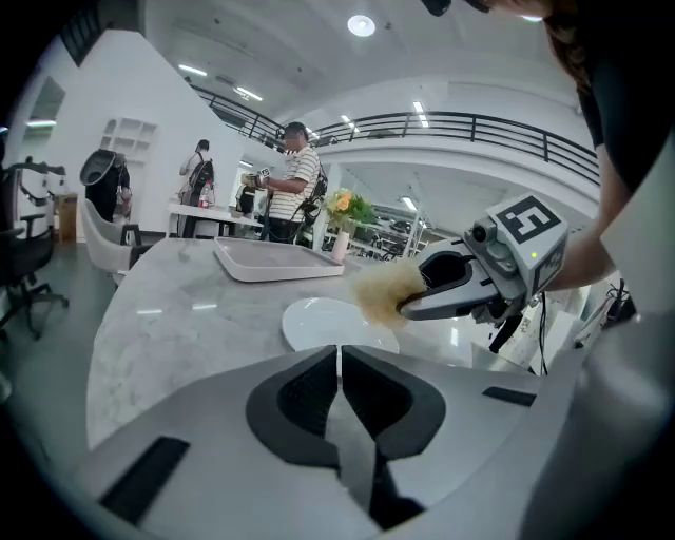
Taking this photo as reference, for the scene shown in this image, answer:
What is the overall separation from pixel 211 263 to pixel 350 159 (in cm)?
362.2

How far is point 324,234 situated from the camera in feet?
11.710

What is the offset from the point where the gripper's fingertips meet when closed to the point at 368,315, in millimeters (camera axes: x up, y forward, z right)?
(3, 57, 25)

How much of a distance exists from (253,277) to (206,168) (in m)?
2.775

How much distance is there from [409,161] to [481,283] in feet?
9.878

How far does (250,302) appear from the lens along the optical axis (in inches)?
8.35

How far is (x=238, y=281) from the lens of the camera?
256 millimetres

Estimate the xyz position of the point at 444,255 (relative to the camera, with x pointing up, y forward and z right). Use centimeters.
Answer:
(1.6, 17.1, 12.8)

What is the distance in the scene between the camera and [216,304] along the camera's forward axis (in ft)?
0.587

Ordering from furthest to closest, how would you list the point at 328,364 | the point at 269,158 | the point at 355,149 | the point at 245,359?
1. the point at 269,158
2. the point at 355,149
3. the point at 245,359
4. the point at 328,364

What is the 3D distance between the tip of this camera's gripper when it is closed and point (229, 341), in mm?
123

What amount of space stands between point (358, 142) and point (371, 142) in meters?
0.347

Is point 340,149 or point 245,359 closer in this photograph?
point 245,359

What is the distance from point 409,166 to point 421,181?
0.847m

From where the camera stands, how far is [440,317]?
0.147 meters

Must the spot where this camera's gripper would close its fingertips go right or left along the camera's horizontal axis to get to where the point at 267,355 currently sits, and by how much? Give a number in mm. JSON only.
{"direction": "left", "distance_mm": 77}

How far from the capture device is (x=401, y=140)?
87.07 inches

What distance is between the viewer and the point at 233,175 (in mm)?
2584

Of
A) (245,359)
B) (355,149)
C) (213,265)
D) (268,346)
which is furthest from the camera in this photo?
(355,149)

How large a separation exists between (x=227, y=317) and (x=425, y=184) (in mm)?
4049

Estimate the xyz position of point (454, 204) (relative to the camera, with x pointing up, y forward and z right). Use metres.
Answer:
(1.546, 3.151, 2.755)

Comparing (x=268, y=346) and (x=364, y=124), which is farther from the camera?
(x=364, y=124)

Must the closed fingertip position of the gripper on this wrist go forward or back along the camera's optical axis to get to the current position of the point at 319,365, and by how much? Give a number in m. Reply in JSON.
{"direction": "back", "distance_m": 0.026}

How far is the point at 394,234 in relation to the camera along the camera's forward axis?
2680 millimetres

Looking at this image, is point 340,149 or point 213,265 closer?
point 213,265

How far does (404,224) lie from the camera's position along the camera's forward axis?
2599mm

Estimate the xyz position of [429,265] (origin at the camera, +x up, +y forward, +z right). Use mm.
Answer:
(4, 179, 112)
